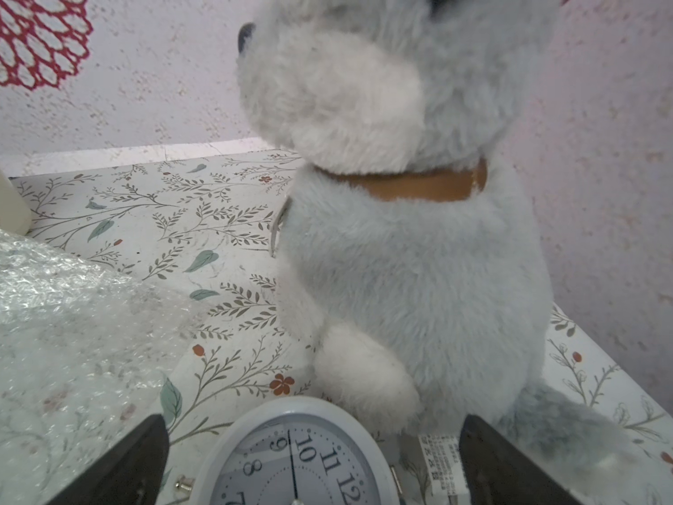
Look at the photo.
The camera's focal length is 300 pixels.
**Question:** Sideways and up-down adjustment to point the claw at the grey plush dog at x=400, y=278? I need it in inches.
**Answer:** right by 1.3 inches, then up by 1.1 inches

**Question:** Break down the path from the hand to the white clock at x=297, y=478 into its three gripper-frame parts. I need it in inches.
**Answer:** left by 0.3 inches, then down by 1.8 inches, then forward by 0.5 inches

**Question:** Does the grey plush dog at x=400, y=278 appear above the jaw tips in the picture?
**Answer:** yes

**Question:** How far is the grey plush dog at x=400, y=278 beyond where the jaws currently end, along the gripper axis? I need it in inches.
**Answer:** 1.7 inches

